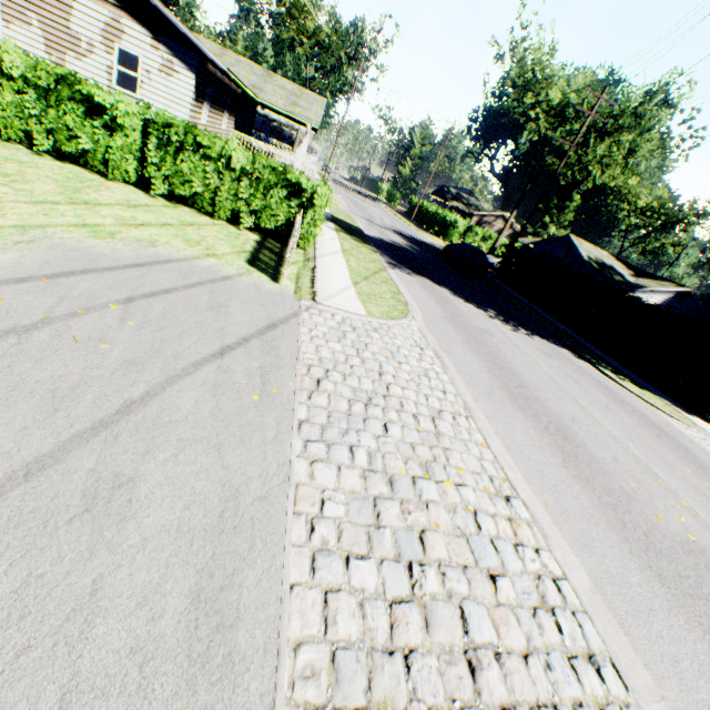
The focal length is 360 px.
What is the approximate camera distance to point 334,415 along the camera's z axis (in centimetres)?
495

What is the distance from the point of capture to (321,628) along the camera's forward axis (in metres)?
2.67

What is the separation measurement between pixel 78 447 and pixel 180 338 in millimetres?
2235

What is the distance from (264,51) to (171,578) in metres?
102

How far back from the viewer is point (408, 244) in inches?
1013

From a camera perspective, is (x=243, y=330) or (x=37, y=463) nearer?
(x=37, y=463)

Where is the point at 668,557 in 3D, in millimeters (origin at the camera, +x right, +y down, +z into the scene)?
(4569, 2952, 5176)

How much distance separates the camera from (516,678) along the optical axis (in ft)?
9.32

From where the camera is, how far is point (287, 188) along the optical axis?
10.9m

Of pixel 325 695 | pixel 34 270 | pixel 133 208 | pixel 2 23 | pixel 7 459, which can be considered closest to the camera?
pixel 325 695

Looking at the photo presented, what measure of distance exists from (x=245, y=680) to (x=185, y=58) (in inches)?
809

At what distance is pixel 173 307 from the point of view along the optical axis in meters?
5.77

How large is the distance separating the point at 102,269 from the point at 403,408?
5.51 metres

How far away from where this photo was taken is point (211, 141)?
35.3 ft

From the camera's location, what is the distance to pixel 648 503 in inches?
250

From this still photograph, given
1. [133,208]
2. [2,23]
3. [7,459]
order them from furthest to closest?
[2,23], [133,208], [7,459]

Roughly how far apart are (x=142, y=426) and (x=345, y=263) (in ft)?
33.0

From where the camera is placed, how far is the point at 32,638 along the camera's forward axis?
2.06m

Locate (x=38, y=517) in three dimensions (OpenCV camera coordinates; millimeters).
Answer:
(-2302, 1181, 2580)

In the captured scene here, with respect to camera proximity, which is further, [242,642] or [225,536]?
[225,536]

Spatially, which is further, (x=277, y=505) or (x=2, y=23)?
(x=2, y=23)

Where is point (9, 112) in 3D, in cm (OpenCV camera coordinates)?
(-903, -634, 928)

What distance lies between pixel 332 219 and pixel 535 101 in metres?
42.4
